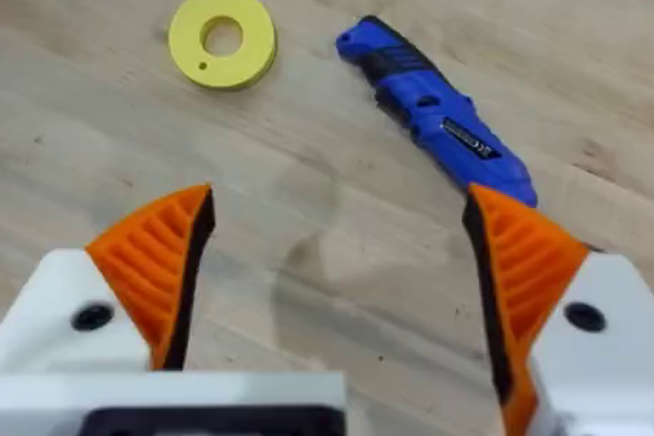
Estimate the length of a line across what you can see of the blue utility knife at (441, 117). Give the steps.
True size: about 5.5 cm
Edges: (414, 143), (465, 95)
Size in the image = sqrt((465 - 414)^2 + (143 - 95)^2) = 70 px
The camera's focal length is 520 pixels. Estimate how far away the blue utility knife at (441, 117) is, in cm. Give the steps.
Depth = focal length * true size / size in the image = 520 * 5.5 / 70 = 40.9 cm
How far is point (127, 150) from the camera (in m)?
0.439
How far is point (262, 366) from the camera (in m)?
0.412
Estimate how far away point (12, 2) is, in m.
0.459
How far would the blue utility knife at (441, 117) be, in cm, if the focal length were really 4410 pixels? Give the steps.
Depth = focal length * true size / size in the image = 4410 * 5.5 / 70 = 346.5 cm
